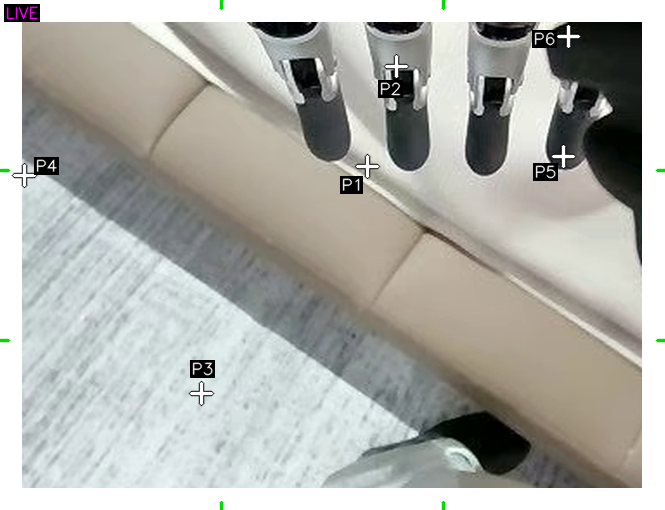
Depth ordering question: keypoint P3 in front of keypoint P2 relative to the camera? No
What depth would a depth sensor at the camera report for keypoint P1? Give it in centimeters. 44.0
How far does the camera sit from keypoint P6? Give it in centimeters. 5.9
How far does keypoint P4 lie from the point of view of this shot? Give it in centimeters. 77.4
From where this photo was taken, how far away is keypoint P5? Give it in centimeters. 14.8
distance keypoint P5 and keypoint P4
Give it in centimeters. 76.9
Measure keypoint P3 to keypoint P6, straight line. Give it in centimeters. 64.0
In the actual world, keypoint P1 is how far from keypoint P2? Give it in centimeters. 29.2
